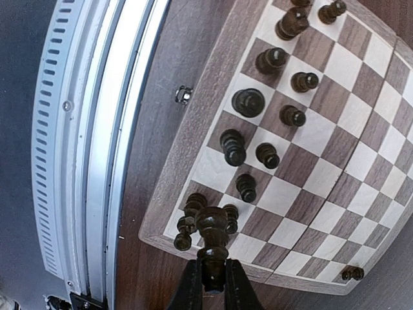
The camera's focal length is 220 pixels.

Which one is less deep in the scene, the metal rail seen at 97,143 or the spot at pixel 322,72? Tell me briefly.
The spot at pixel 322,72 is nearer.
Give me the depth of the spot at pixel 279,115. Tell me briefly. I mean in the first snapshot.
Approximately 15.8 cm.
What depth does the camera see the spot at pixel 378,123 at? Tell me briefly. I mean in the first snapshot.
The depth is 15.4 cm.
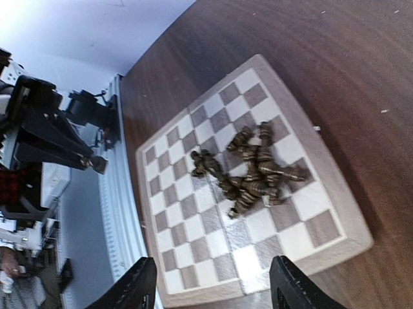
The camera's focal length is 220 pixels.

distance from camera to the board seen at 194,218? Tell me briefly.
Looks like 27.8 cm.
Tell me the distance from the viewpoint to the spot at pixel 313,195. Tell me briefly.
Estimated at 19.8 cm.
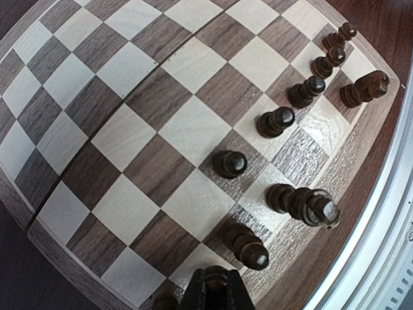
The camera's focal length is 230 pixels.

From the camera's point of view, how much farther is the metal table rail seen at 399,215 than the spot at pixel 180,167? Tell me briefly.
I'd say 3.1 cm.
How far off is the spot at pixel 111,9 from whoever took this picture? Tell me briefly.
About 13.4 cm.
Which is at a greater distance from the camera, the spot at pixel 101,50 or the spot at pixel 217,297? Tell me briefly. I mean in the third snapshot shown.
The spot at pixel 101,50 is further.
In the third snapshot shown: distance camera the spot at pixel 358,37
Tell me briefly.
14.6 cm or so.
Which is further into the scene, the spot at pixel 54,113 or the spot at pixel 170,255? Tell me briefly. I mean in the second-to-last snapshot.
The spot at pixel 170,255 is further.
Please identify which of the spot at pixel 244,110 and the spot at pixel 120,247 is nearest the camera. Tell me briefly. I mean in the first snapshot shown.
The spot at pixel 244,110 is the nearer one.
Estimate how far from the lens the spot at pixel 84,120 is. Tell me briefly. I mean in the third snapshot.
Close to 12.5 cm.
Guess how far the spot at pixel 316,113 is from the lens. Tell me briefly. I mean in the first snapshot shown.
Close to 15.6 cm.
